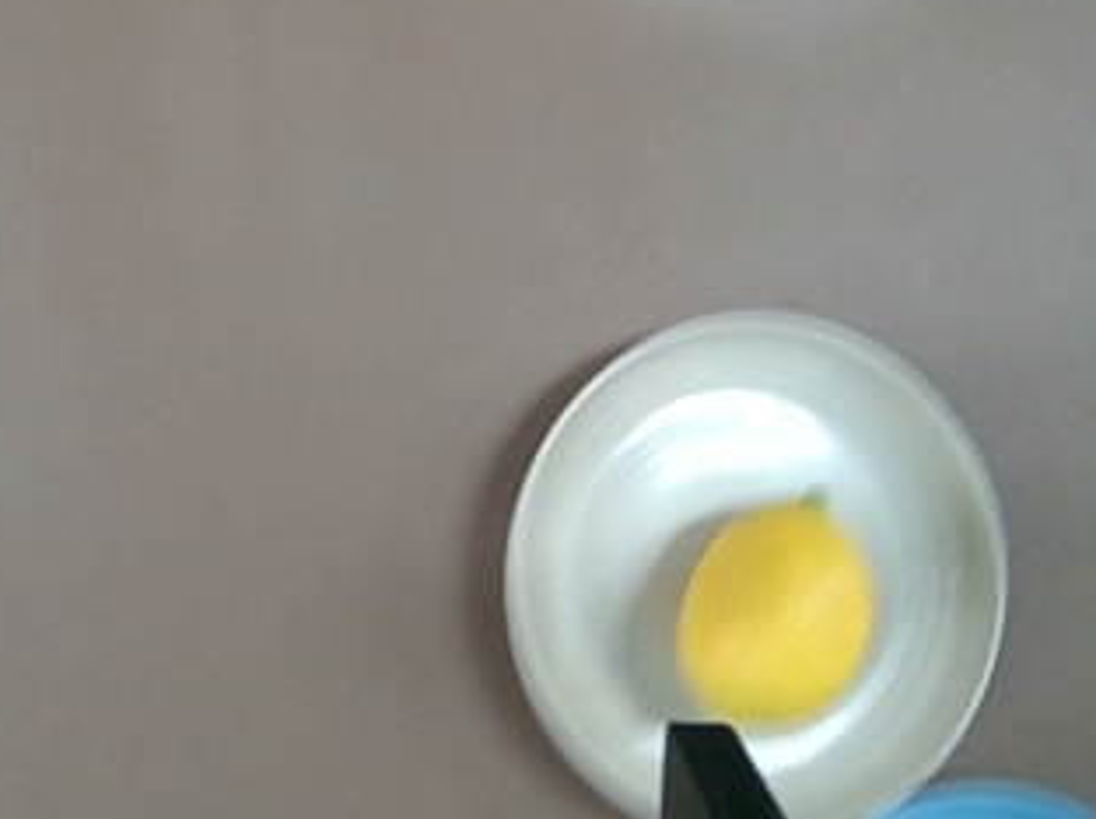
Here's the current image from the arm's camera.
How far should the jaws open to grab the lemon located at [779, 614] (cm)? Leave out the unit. 7
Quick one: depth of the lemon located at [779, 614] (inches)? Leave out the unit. 19
